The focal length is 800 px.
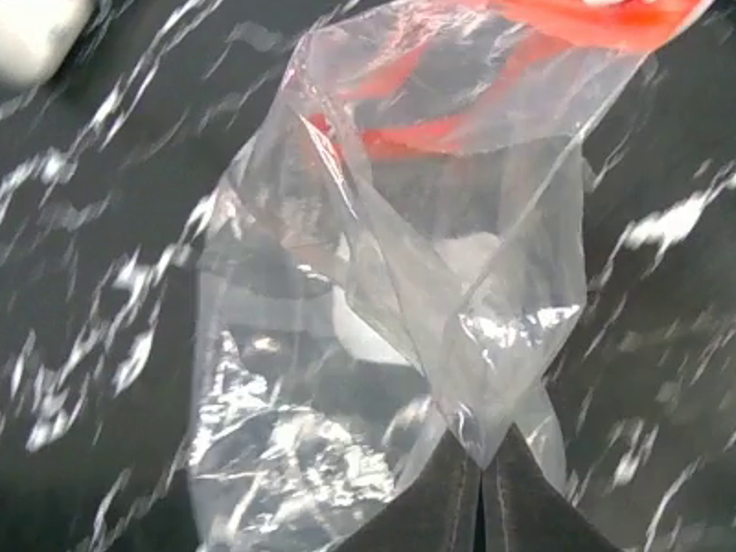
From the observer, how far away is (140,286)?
0.372 metres

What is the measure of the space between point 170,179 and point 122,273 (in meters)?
0.047

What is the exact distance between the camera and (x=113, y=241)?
0.386 metres

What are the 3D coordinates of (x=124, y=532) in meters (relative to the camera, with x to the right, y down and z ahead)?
(-0.100, 0.107, 0.344)

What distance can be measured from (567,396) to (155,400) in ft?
0.590

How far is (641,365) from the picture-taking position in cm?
25.6

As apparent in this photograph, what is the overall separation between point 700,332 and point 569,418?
0.053 metres

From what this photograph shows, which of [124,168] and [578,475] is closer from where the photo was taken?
[578,475]

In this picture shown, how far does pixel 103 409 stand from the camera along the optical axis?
0.365m

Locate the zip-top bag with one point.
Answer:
[392, 247]

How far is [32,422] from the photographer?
384 mm

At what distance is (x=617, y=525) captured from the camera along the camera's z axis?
0.811 feet

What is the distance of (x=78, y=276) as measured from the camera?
391 millimetres

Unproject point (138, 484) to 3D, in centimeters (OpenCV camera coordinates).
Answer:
(-9.4, 8.8, 34.6)

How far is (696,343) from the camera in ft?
0.816

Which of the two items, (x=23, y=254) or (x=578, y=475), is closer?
(x=578, y=475)

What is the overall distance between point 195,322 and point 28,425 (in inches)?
3.93

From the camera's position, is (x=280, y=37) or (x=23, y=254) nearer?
(x=280, y=37)
